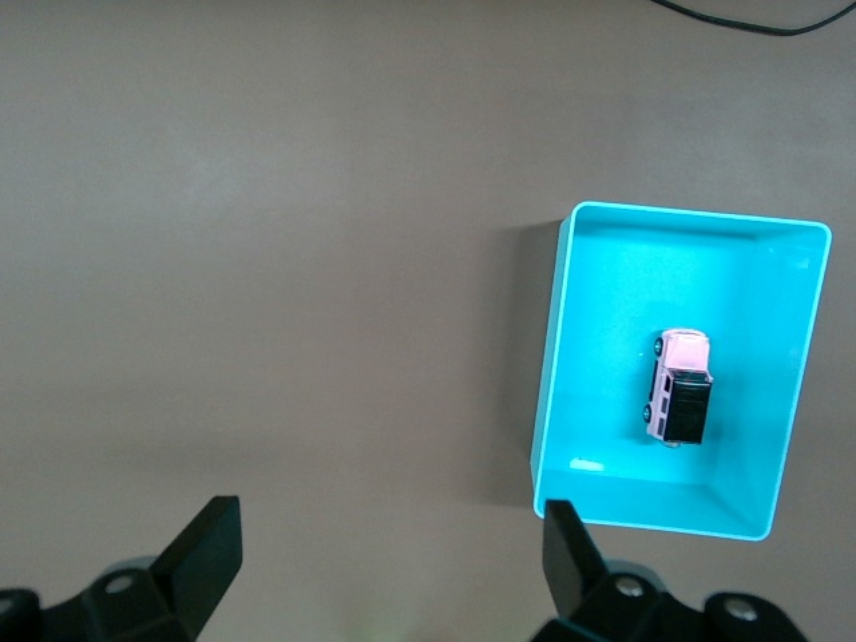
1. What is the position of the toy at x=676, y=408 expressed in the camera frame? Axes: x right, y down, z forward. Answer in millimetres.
(258, 90, 542)
